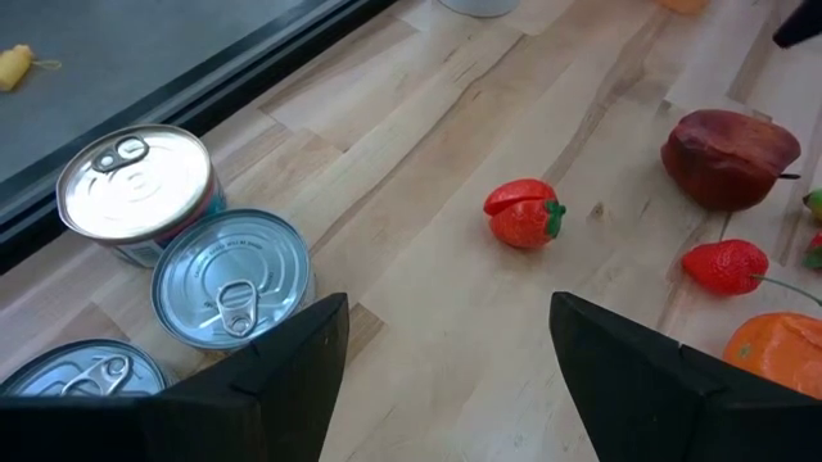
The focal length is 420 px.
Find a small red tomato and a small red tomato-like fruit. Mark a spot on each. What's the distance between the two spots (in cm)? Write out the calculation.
Small red tomato: pixel (523, 190), depth ≈ 26.5 cm
Small red tomato-like fruit: pixel (527, 225), depth ≈ 25.9 cm
Gap across the image ≈ 2.2 cm
Depth gap = 26.5 - 25.9 = 0.6 cm
Straight-line distance = sqrt(gap across the image^2 + depth gap^2) = sqrt(2.2^2 + 0.6^2) = 2.3 cm
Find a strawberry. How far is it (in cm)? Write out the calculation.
Location: (726, 263)
Opposite edges: (723, 242), (728, 294)
Apparent size = sqrt((728 - 723)^2 + (294 - 242)^2) = 52 px
Physical size ≈ 3.3 cm
Depth = focal length * physical size / apparent size = 420 * 3.3 / 52 = 26.7 cm
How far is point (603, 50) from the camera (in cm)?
40.5
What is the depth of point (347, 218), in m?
0.29
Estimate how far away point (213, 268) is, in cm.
23.3
